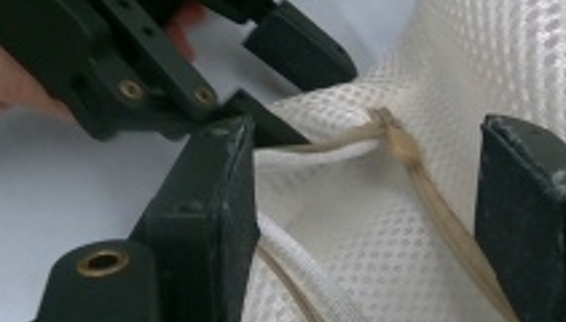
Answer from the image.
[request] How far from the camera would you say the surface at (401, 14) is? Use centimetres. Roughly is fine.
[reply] ~25 cm
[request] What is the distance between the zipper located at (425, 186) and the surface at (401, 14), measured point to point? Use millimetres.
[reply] ~103 mm
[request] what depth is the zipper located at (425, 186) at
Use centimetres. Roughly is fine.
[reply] ~18 cm
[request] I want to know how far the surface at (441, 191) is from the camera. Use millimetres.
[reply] ~172 mm
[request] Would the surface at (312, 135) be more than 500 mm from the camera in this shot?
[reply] no
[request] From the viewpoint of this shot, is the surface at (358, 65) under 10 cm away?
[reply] no
